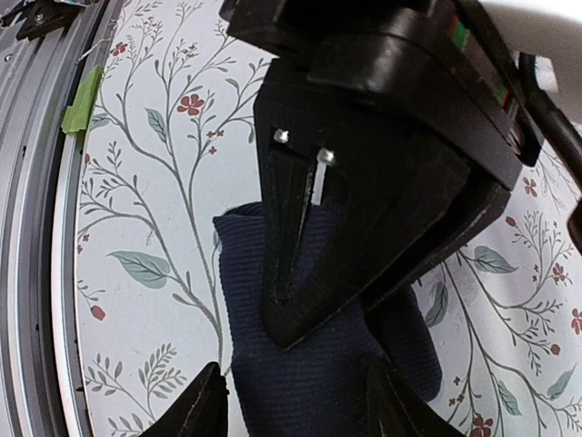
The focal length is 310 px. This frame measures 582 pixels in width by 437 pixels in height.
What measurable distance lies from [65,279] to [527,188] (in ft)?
0.94

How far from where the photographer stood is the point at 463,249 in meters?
0.14

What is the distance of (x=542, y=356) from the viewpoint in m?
0.12

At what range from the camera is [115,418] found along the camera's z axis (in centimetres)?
10.4

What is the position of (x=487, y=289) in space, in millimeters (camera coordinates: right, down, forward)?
(100, 38, 134)

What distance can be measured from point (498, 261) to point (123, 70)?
258 mm

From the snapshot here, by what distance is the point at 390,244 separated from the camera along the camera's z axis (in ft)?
0.21

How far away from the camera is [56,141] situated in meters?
0.17

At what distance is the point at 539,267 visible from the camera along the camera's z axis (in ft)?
0.46

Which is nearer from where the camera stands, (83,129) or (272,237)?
(272,237)

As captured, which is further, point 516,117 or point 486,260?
point 486,260

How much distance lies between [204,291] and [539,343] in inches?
7.09

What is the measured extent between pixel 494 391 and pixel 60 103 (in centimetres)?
32.8

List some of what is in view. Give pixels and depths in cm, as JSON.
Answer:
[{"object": "underwear", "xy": [244, 273], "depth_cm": 11.0}]

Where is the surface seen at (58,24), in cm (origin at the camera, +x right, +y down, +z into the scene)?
(-21.6, -17.7, 19.1)

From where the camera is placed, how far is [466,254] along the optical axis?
14.0 centimetres

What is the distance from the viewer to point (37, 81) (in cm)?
17.1
